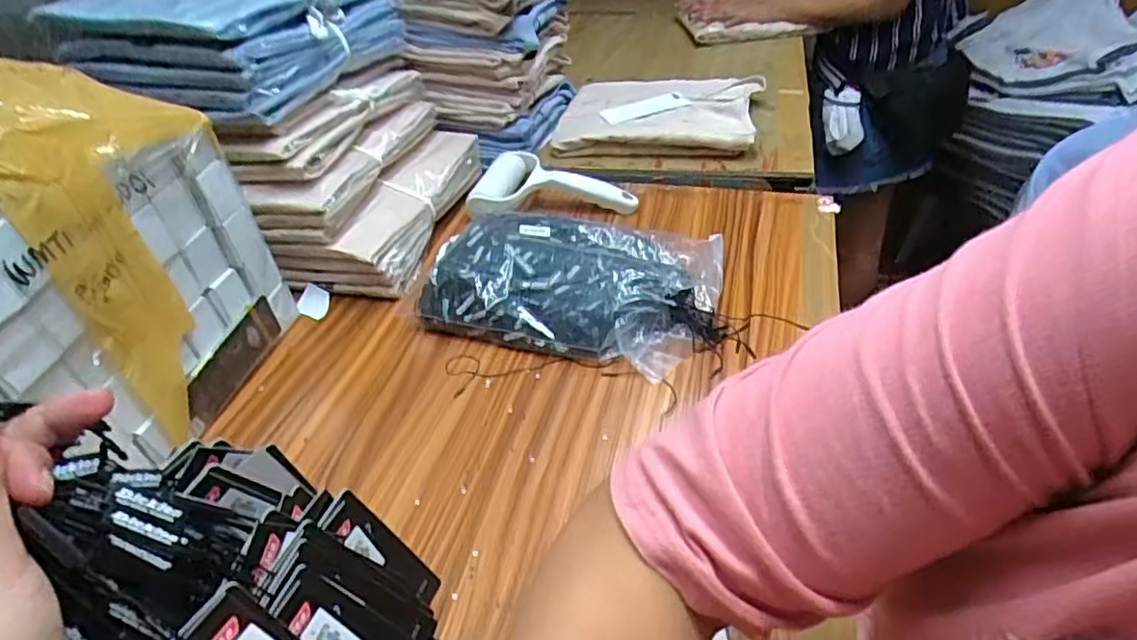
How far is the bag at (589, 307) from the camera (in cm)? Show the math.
Opposite edges: (420, 297), (724, 334)
True size ≈ 29.5 cm
Apparent size = √((724 - 420)² + (334 - 297)²) = 306 px
Focal length ≈ 620 px
Distance = focal length × true size / apparent size = 620 × 29.5 / 306 = 59.8 cm
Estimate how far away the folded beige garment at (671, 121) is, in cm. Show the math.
Opposite edges: (551, 135), (756, 131)
True size ≈ 28.3 cm
Apparent size = √((756 - 551)² + (135 - 131)²) = 205 px
Distance = focal length × true size / apparent size = 620 × 28.3 / 205 = 85.6 cm
